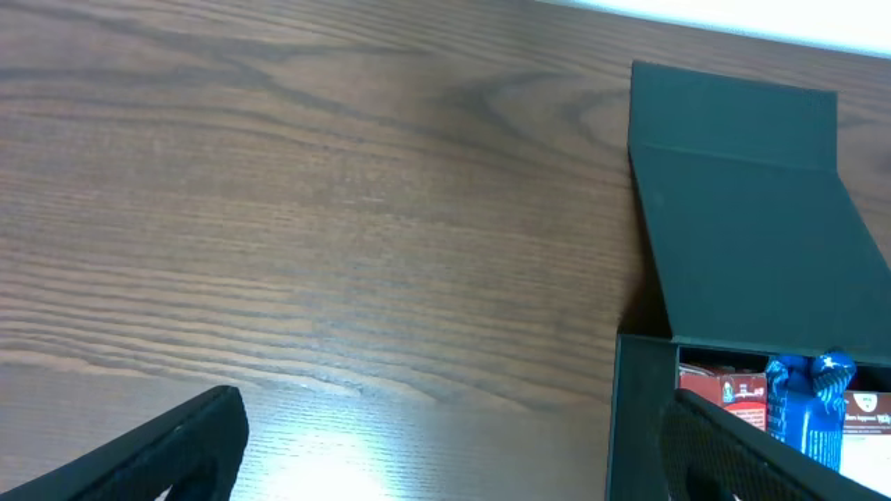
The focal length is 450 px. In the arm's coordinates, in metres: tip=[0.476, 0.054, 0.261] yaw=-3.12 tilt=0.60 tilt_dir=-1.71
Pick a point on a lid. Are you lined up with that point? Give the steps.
Lid: at (774, 276)
Where the gripper would land, going straight down: (410, 338)
Error right in the picture ~ 0.270 m
Error up in the picture ~ 0.050 m
Picture right, in the arm's axes = (cos(yaw), sin(yaw)) = (cos(-3.12), sin(-3.12)) = (-1.000, -0.022)
Picture up, in the arm's axes = (-sin(yaw), cos(yaw)) = (0.022, -1.000)
Move = error right * picture right + error up * picture up = 0.270 * (-1.000, -0.022) + 0.050 * (0.022, -1.000) = (-0.269, -0.056) m
Target = tip + move = (0.476, 0.054) + (-0.269, -0.056) = (0.207, -0.002) m
Distance to move = sqrt((-0.269)**2 + (-0.056)**2) = 0.275 m
Lined up (within 0.02 m)? 0.275 >= 0.02, so no
